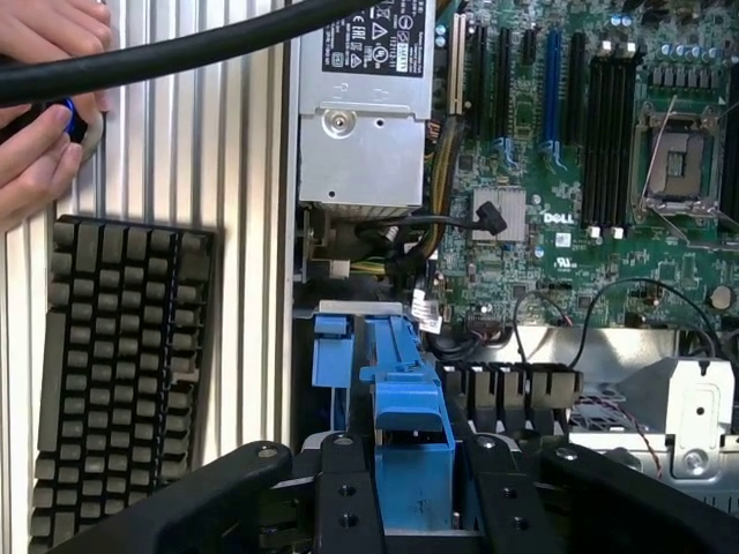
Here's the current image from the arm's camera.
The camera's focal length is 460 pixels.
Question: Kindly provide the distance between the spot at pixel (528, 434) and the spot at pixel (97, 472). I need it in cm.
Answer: approximately 34 cm

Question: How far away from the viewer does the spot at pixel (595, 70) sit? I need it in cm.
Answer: approximately 38 cm

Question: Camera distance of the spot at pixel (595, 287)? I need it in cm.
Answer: approximately 39 cm

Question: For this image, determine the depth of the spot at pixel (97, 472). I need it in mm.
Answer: approximately 369 mm

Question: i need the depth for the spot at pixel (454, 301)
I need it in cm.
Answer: approximately 39 cm

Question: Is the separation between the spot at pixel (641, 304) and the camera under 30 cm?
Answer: no

